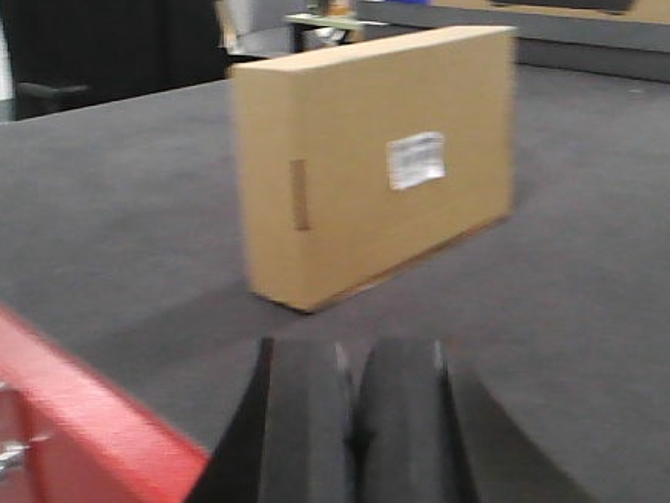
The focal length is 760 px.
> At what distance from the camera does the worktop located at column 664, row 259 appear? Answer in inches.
Around 21.7 inches.
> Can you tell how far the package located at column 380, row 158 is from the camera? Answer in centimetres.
Around 50.6 centimetres.
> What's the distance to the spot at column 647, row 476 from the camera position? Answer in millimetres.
Around 352 millimetres.
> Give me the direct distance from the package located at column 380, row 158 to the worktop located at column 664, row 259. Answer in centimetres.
Around 22.3 centimetres.
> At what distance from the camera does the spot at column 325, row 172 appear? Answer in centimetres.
Around 47.4 centimetres.
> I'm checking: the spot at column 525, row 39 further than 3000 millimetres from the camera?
No.
